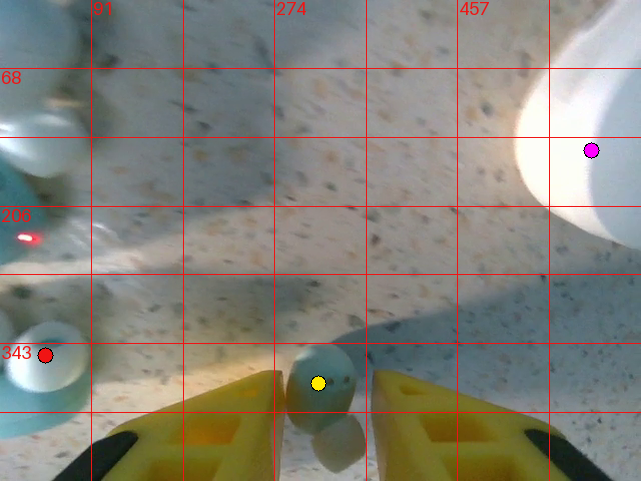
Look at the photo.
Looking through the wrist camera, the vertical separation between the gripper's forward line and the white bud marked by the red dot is 2 cm up.
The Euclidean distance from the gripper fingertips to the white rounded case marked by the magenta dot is 7 cm.
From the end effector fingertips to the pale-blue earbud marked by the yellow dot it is 1 cm.
